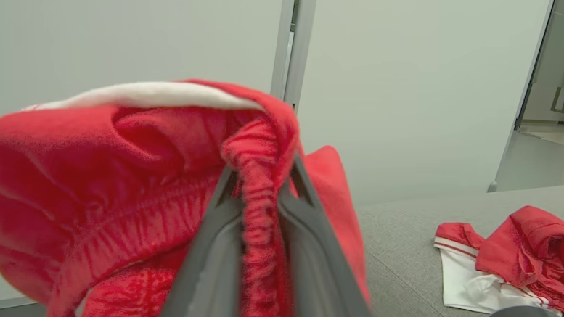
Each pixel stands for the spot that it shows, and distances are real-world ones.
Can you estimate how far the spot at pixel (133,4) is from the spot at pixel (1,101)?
0.302 m.
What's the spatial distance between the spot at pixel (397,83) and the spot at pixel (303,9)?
0.371 m.
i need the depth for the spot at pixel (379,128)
1.069 m.
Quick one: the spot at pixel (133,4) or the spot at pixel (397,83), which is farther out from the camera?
The spot at pixel (397,83).
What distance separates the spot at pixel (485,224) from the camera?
0.715 m.
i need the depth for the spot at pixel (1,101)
0.600 m.
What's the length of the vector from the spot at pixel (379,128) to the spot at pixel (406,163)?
0.187 m.
